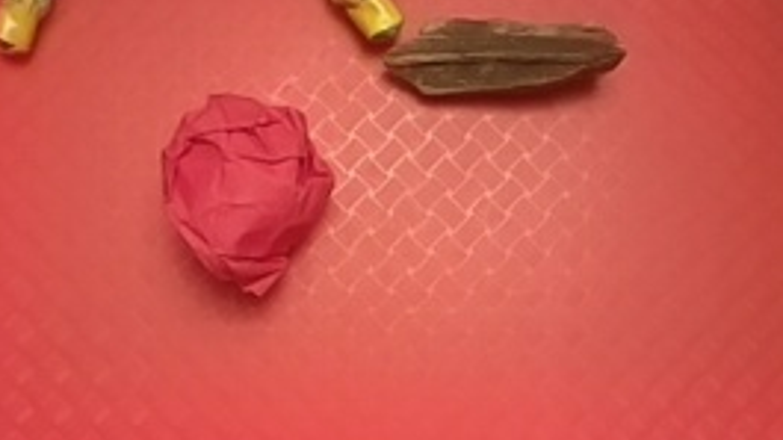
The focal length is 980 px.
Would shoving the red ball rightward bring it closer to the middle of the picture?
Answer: Yes.
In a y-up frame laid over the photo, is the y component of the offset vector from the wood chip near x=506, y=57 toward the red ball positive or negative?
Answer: Negative.
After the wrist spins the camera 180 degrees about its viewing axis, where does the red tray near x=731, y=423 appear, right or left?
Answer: Left.
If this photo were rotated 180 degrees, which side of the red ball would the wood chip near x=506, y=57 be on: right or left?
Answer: Left.
